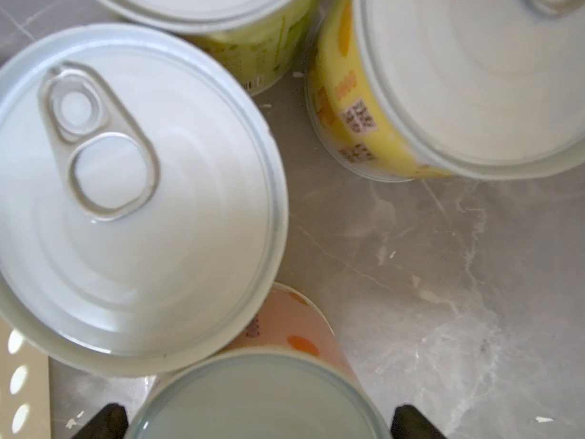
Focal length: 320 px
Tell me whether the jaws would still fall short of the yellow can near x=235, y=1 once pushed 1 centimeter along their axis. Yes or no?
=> Yes
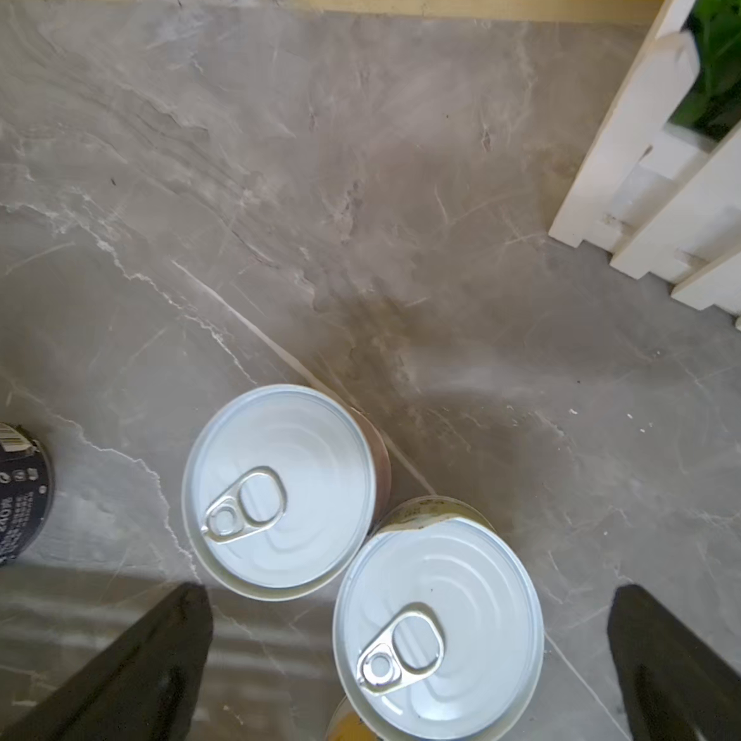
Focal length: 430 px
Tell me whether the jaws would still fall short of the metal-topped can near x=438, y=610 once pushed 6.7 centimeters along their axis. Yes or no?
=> No
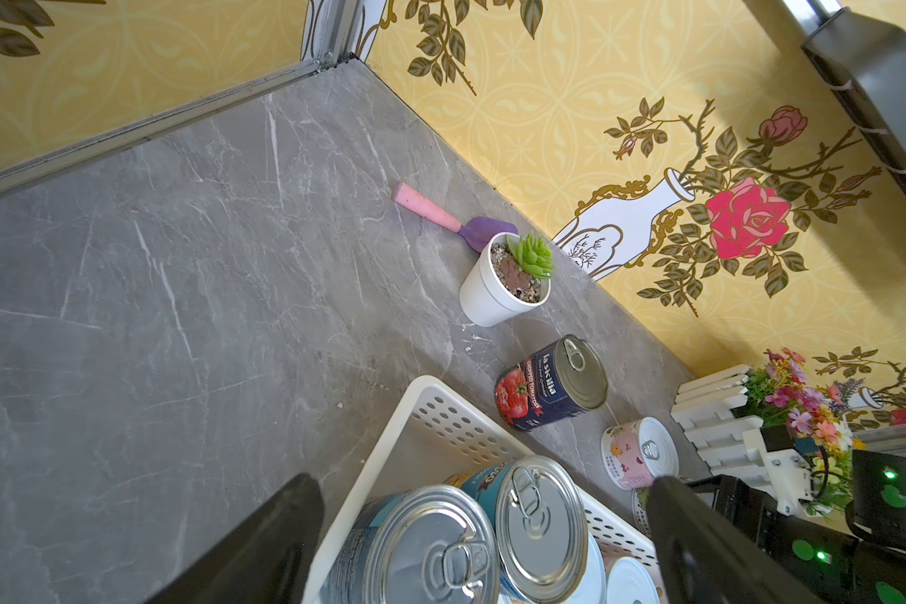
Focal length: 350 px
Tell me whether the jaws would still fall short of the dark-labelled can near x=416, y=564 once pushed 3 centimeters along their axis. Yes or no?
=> Yes
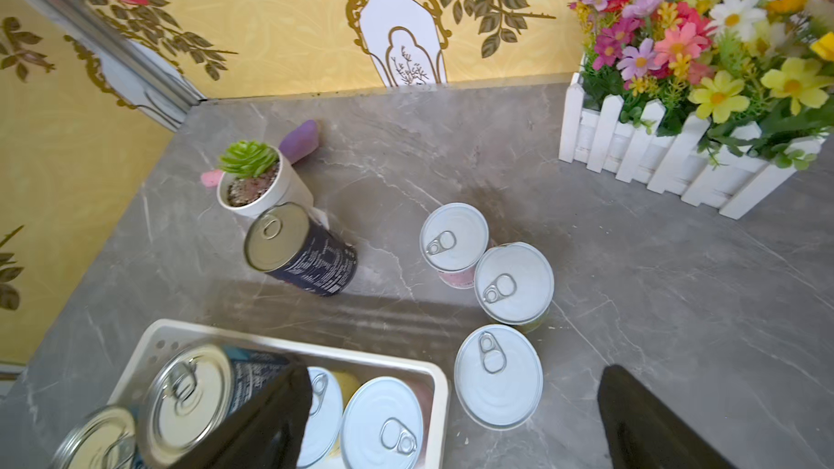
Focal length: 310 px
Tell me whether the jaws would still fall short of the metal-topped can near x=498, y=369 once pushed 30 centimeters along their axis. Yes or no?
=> No
